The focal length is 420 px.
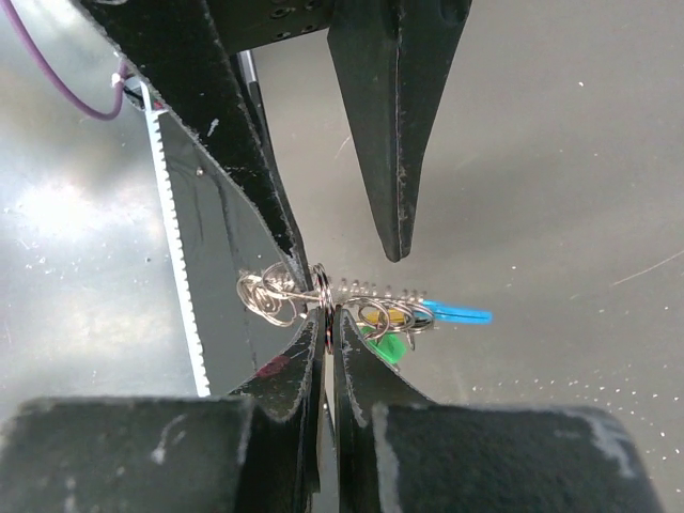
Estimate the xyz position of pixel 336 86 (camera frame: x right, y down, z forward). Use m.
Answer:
(-0.006, -0.169, 0.407)

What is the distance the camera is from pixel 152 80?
74mm

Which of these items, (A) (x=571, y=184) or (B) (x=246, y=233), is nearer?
(A) (x=571, y=184)

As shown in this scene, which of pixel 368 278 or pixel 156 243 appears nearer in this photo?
pixel 368 278

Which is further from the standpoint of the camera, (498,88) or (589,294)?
(498,88)

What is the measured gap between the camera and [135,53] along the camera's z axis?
0.228 ft

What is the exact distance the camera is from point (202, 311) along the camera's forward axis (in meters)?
0.421

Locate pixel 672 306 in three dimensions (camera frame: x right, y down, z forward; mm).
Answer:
(269, 38, 336)

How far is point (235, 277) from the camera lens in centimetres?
41.6

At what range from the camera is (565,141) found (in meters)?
0.359

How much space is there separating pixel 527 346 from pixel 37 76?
0.600 metres

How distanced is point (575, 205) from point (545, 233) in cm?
3.4

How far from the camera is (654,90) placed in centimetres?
34.6

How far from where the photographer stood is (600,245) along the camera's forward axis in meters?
0.350

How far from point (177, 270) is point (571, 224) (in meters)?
0.374

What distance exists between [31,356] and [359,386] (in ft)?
1.729

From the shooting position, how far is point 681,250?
0.337 m

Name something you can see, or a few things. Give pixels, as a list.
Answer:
- green key (387,347)
- coil spring (387,292)
